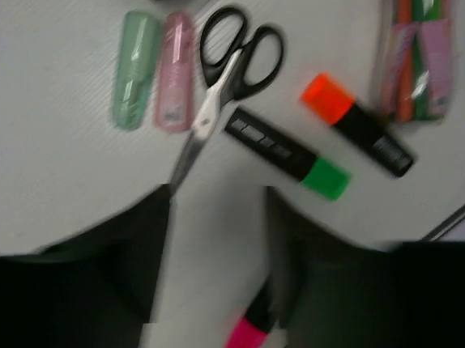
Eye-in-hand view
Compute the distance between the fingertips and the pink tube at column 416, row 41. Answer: ~6.7 inches
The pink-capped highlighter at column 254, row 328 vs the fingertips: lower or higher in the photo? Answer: lower
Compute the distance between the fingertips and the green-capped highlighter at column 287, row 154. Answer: ~4.1 inches
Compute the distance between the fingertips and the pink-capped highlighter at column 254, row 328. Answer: ~6.6 inches
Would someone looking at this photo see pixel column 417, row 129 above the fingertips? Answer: yes
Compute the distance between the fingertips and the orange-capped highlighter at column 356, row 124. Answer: ~5.7 inches
